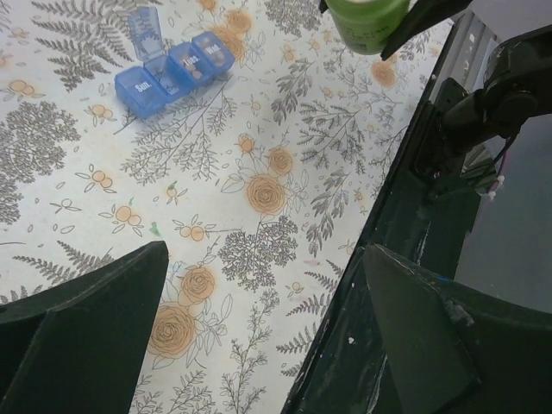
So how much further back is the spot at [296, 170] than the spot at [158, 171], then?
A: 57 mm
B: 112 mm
A
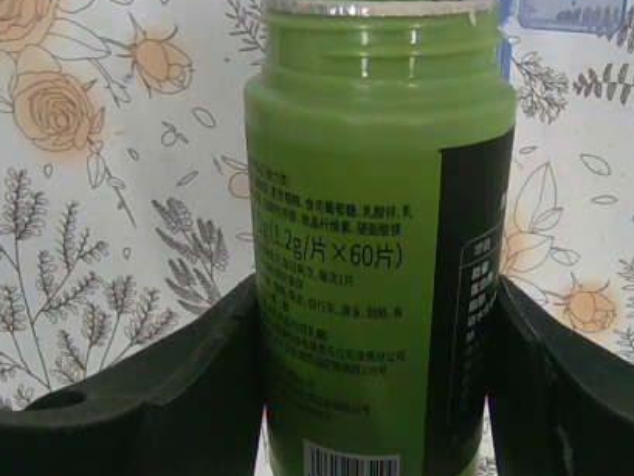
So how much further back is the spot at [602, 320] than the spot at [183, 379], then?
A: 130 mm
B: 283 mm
A
